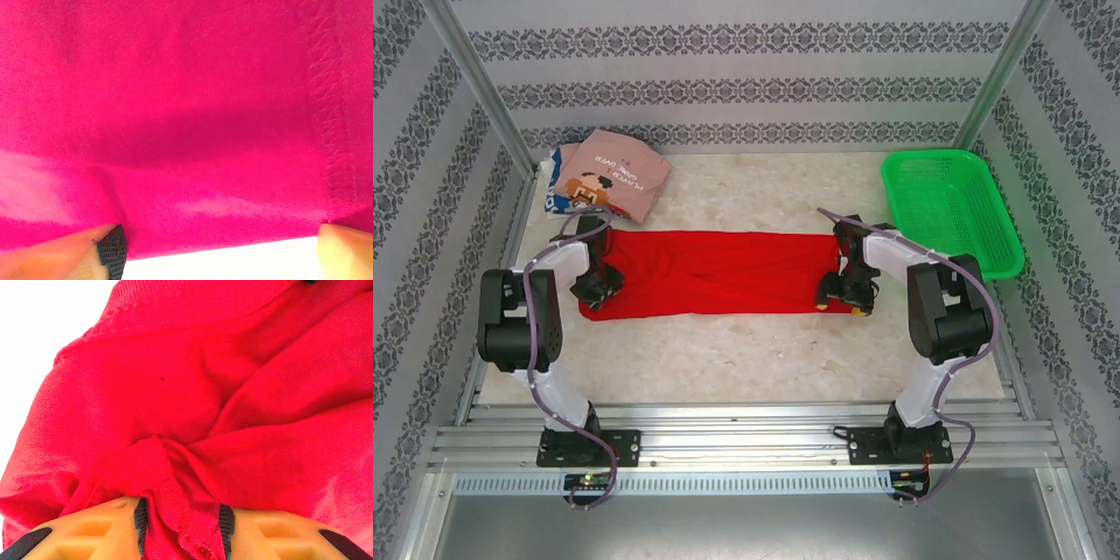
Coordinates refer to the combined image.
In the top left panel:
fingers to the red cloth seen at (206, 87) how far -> 2.0 inches
